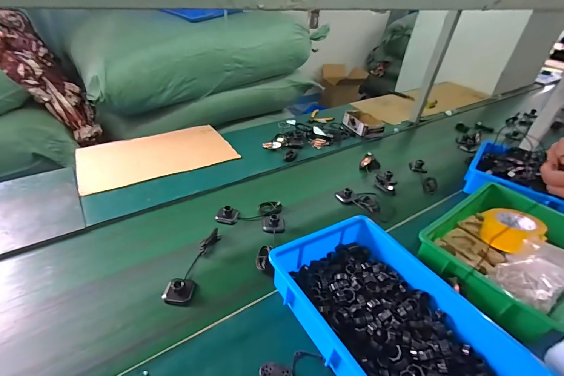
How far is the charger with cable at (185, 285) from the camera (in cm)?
68.3
